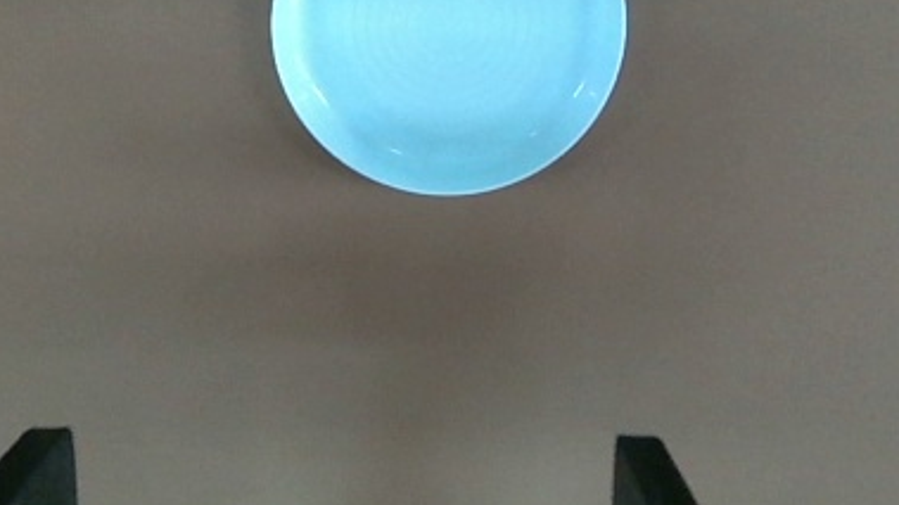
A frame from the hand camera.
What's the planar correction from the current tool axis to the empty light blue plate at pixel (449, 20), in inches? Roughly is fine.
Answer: right: 1, up: 3
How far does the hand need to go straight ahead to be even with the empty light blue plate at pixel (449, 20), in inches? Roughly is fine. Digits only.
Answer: 13
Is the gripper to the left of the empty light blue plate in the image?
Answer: yes
